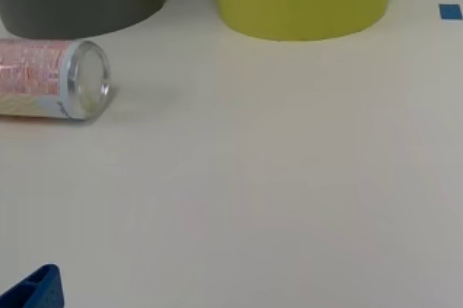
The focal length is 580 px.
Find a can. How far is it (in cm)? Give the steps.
Pixel: (18, 79)
Edges: (17, 117), (19, 40)
Size in pixels = sqrt((19 - 17)^2 + (117 - 40)^2) = 77 px
Physical size: about 5.2 cm
Depth = focal length * physical size / size in pixels = 580 * 5.2 / 77 = 39.2 cm
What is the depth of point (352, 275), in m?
0.260
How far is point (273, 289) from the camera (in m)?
0.255
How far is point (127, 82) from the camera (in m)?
0.433
